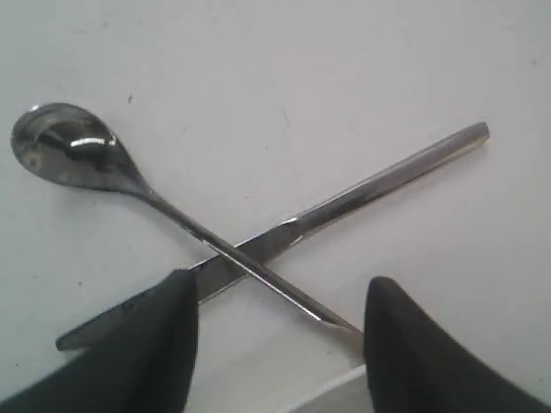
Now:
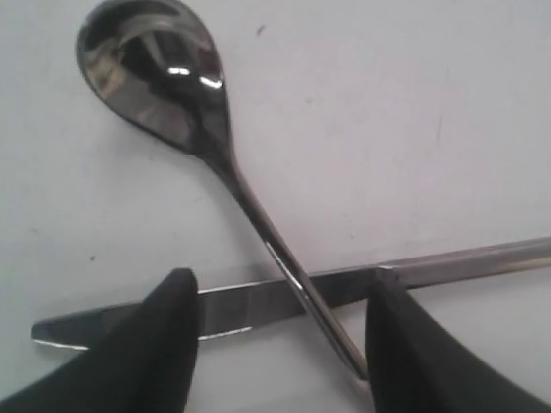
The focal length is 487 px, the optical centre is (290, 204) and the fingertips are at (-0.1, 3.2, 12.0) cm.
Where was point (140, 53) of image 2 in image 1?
[49, 141]
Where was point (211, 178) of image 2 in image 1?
[137, 203]
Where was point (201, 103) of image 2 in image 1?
[105, 157]
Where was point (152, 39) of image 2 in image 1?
[51, 130]
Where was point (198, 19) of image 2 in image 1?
[77, 107]
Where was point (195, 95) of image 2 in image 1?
[98, 153]
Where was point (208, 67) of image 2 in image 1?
[98, 134]
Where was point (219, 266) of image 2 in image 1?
[169, 260]
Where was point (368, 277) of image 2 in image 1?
[280, 233]
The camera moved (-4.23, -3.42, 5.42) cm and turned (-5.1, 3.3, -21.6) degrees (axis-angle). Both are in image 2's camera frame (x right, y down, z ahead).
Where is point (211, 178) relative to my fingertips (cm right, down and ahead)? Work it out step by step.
In image 1: (137, 203)
Lens distortion: small
Without the rotation = (137, 203) rotated by (5.1, -3.3, 21.6) degrees = (124, 97)
Shift in x = 124 - 211 = -87 px
Pixels from centre = 124 - 290 = -166 px
Depth = (focal length · move right - pixels from centre · move ahead) / shift = (487 · (-4.23) - (-166) · 5.42) / (-87) = (-2060.01 - (-899.72)) / (-87) = -1160.29 / (-87) = 13.3 cm
Right of the camera = (x - centre x) · depth / focal length = (211 - 290) · 13.3 / 487 = -2.2 cm
Down from the camera = (y - centre y) · depth / focal length = (178 - 204) · 13.3 / 487 = -0.7 cm
From the fingertips = (right, down, depth) - fingertips = (-2.2, -0.7, 13.3) - (-0.1, 3.2, 12.0) = (-2.1, -3.9, 1.3) cm
Between the fingers? no
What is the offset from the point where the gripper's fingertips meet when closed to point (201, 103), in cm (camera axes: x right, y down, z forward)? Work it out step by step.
In image 1: (105, 157)
Lens distortion: small
Without the rotation = (105, 157) rotated by (5.1, -3.3, 21.6) degrees = (109, 39)
Shift in x = 109 - 201 = -92 px
Pixels from centre = 109 - 290 = -181 px
Depth = (focal length · move right - pixels from centre · move ahead) / shift = (487 · (-4.23) - (-181) · 5.42) / (-92) = (-2060.01 - (-981.02)) / (-92) = -1078.99 / (-92) = 11.7 cm
Right of the camera = (x - centre x) · depth / focal length = (201 - 290) · 11.7 / 487 = -2.1 cm
Down from the camera = (y - centre y) · depth / focal length = (103 - 204) · 11.7 / 487 = -2.4 cm
From the fingertips = (right, down, depth) - fingertips = (-2.1, -2.4, 11.7) - (-0.1, 3.2, 12.0) = (-2.0, -5.6, -0.3) cm
Between the fingers? no
